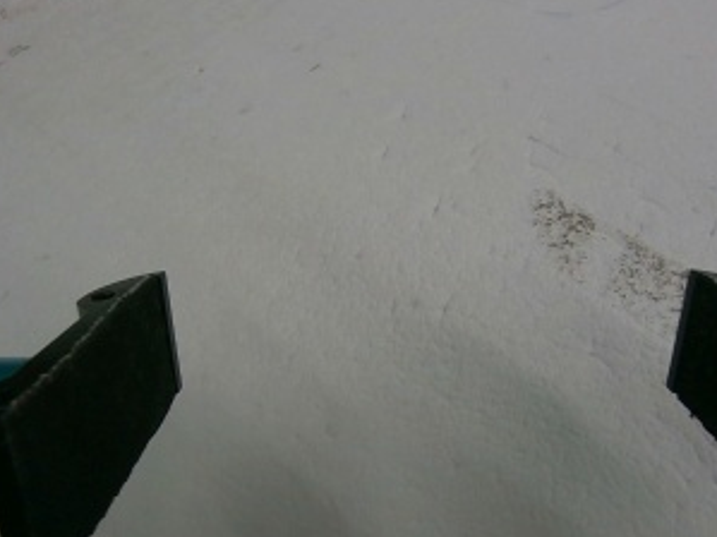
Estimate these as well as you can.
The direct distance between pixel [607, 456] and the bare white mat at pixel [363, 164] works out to 10.7 cm.
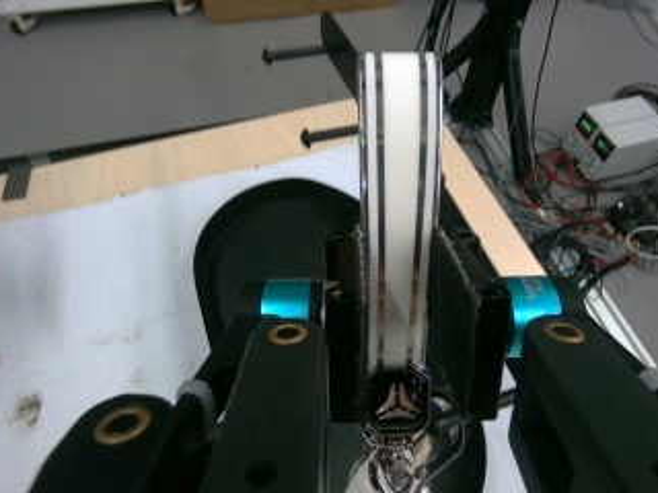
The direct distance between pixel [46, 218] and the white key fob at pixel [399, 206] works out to 41.9 cm.
